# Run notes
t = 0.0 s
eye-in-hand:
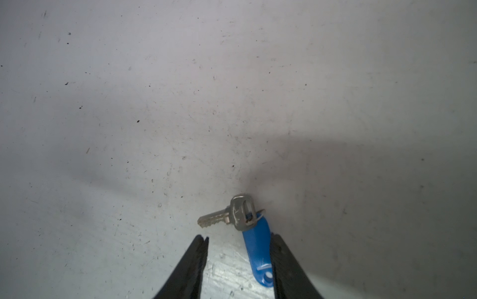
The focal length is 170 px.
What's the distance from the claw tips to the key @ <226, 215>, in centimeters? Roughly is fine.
5
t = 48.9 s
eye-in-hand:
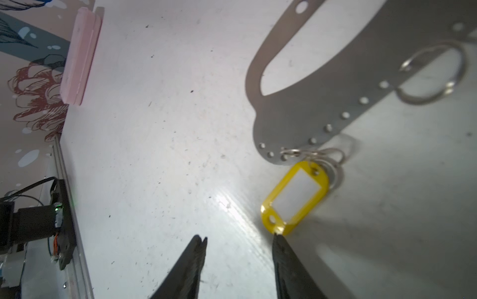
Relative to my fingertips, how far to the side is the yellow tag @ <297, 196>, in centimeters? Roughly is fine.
right: 4
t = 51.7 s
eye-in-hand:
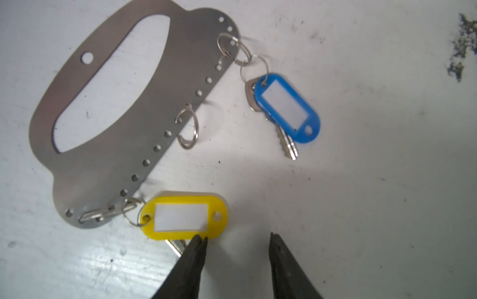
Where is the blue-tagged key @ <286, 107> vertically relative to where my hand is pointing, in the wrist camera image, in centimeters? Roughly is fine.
up: 6
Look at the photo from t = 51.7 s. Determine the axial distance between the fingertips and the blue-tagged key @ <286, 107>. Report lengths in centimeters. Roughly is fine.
4
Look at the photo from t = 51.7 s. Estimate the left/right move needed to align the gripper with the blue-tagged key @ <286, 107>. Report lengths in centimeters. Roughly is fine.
right: 3
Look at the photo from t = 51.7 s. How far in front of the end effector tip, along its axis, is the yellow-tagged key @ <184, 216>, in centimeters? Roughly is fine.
1
